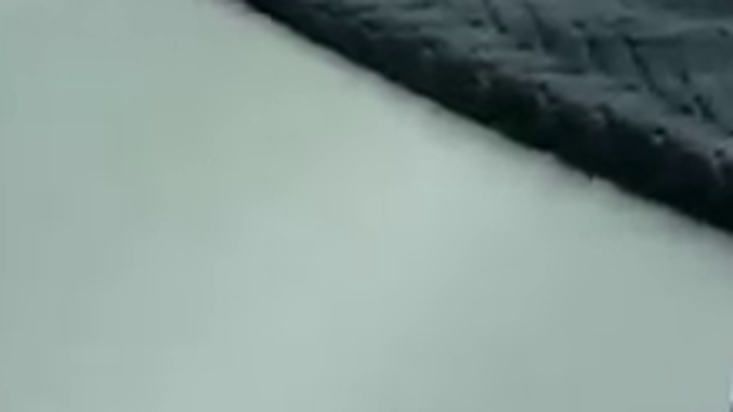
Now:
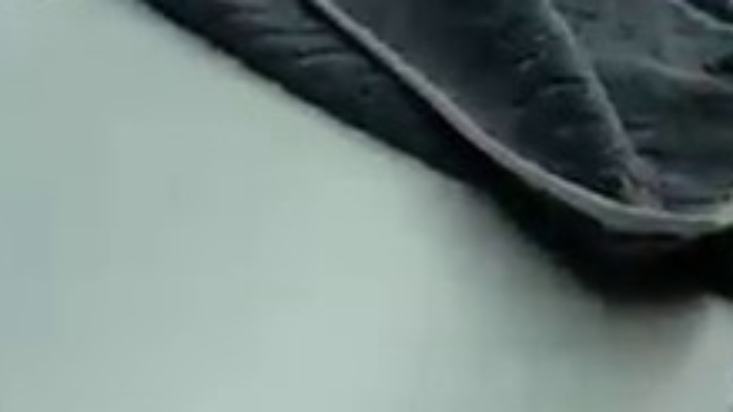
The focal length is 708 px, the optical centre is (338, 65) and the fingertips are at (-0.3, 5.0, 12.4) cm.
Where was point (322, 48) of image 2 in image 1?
out of view
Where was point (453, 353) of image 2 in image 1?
[463, 307]
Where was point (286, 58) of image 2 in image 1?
out of view
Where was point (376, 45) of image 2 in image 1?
out of view
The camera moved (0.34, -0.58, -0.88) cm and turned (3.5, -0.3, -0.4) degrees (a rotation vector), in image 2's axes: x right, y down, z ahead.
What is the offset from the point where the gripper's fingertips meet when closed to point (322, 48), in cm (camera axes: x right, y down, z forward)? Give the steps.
In image 1: out of view, so can't triangulate
Estimated depth ≈ 26.0 cm
Right of the camera = (x − centre x) × depth ÷ focal length = (322 − 338) × 26.0 ÷ 708 = -0.6 cm
Down from the camera = (y − centre y) × depth ÷ focal length = (48 − 65) × 26.0 ÷ 708 = -0.6 cm
From the fingertips = (right, down, depth) − fingertips = (-0.6, -0.6, 26.0) − (-0.3, 5.0, 12.4) = (-0.3, -5.6, 13.6) cm
Would closing now pinch that exact spot? no
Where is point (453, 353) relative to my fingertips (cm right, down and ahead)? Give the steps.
In image 1: (463, 307)
Lens distortion: too large to triangulate
Estimated depth ≈ 16.7 cm
Right of the camera ≈ 2.9 cm
Down from the camera ≈ 7.3 cm
From the fingertips = (right, down, depth) − fingertips = (2.9, 7.3, 16.7) − (-0.3, 5.0, 12.4) = (3.2, 2.3, 4.3) cm
Would closing now pinch that exact spot? no
